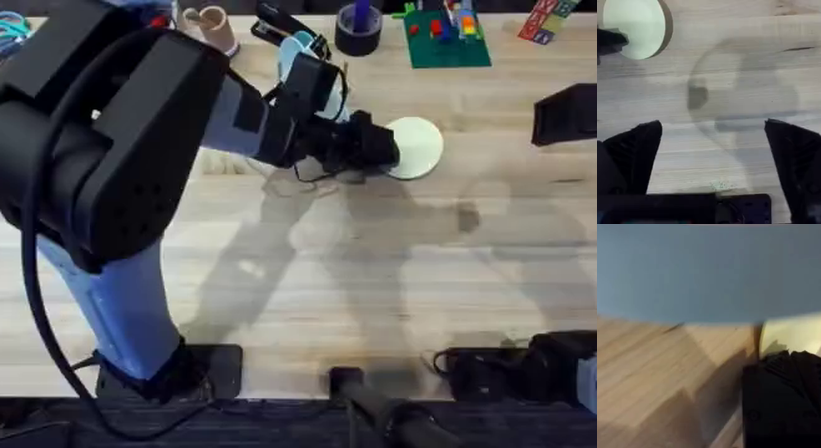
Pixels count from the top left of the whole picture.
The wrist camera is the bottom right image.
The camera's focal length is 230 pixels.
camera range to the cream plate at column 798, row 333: 18.9 cm
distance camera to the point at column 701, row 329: 11.9 cm
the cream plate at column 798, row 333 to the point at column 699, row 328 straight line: 10.9 cm
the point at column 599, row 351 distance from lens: 8.1 cm
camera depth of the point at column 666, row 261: 9.4 cm
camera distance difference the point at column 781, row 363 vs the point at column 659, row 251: 7.1 cm
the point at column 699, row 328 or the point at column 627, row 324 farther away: The point at column 699, row 328
